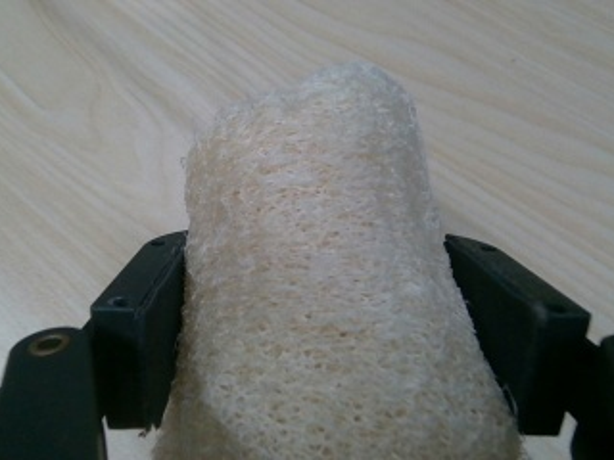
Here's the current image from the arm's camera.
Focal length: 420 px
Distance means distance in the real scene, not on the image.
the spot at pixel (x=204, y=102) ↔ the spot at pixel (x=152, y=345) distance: 13.0 centimetres.
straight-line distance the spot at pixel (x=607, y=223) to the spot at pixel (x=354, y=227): 13.9 centimetres.
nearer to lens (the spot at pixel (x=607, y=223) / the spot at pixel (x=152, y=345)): The spot at pixel (x=152, y=345).
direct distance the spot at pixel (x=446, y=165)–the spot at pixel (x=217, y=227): 11.8 centimetres.
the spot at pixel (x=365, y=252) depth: 7.5 centimetres.
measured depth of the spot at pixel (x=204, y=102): 17.4 centimetres.
